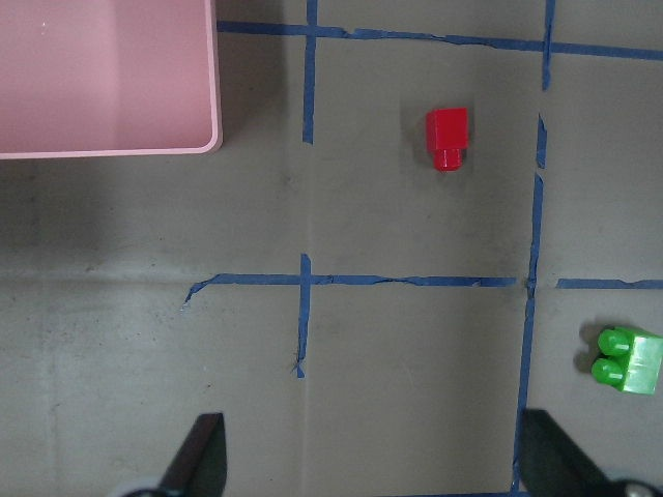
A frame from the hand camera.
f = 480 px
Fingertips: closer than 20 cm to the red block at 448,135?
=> no
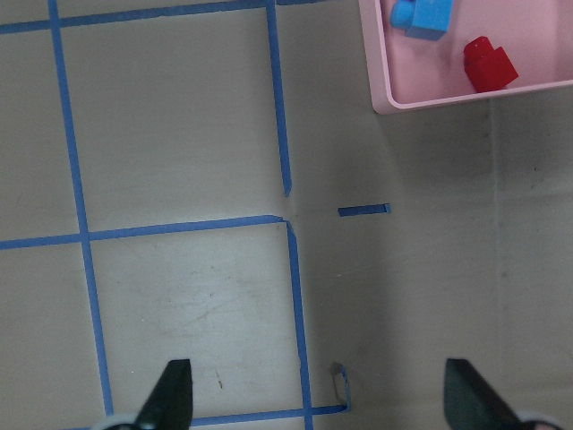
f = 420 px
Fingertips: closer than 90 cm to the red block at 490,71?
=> yes
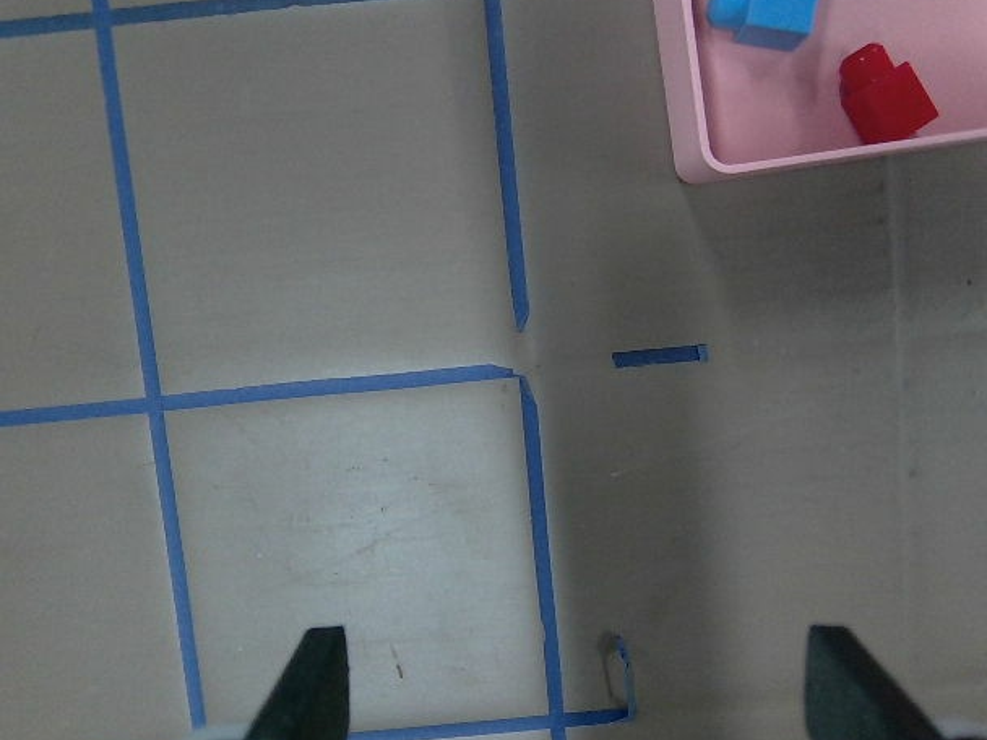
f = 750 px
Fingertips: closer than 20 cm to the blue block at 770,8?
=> no
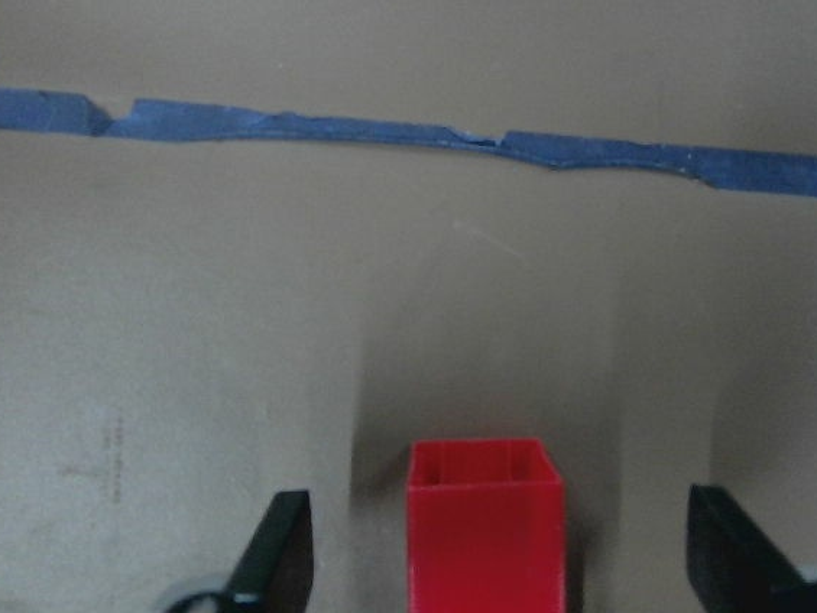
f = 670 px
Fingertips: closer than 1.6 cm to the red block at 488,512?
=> no
